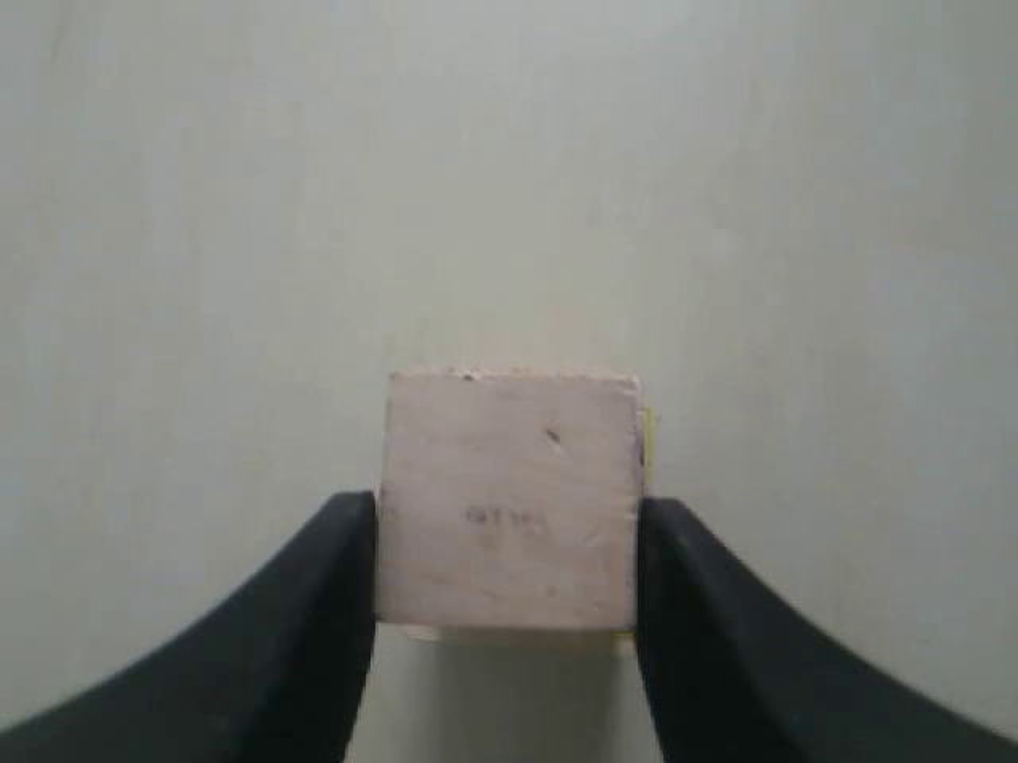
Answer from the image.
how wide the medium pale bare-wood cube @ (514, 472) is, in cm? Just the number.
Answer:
4.0
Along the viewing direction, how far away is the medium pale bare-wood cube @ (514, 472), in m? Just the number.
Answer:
0.123
